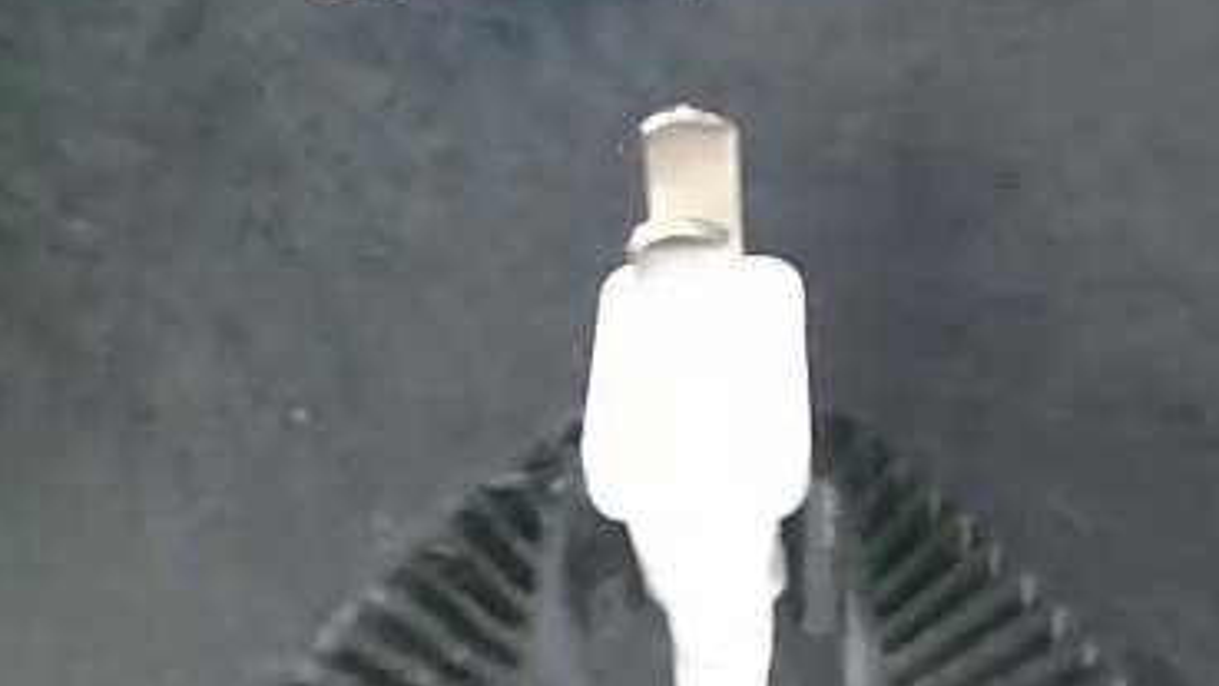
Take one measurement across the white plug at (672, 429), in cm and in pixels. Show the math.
Actual size ≈ 1.6 cm
Endpoints: (584, 429), (809, 429)
Apparent size = 809 - 584 = 225 px
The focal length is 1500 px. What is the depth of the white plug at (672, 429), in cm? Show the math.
Distance from the camera = focal length * actual size / apparent size = 1500 * 1.6 / 225 = 10.7 cm
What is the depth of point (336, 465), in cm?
13.9
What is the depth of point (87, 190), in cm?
12.8
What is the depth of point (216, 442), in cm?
13.8
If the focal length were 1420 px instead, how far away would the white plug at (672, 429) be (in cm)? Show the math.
Distance from the camera = focal length * actual size / apparent size = 1420 * 1.6 / 225 = 10.1 cm
